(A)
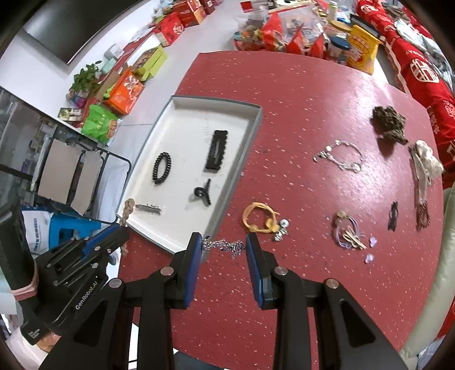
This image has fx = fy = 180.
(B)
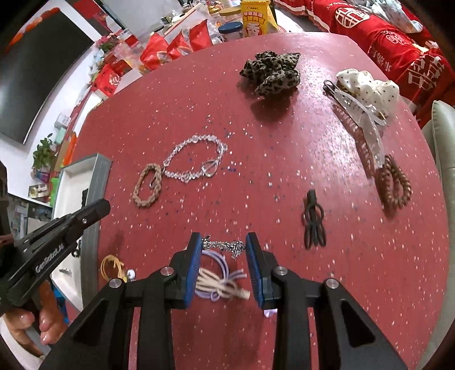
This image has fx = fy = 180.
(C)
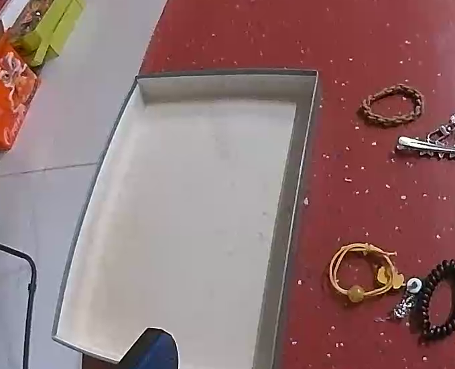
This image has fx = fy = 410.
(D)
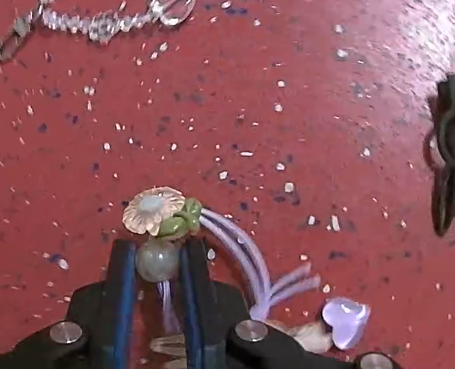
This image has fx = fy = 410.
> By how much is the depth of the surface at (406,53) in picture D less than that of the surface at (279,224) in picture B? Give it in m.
0.023 m
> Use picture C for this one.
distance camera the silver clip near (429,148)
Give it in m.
0.339 m
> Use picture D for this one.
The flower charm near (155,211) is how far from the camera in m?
0.130 m
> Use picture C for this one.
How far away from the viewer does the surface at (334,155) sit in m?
0.373 m
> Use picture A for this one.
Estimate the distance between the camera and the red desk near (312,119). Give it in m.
0.285 m
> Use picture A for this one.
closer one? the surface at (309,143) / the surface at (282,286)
the surface at (282,286)
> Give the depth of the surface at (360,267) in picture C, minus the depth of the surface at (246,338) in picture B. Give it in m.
0.183 m
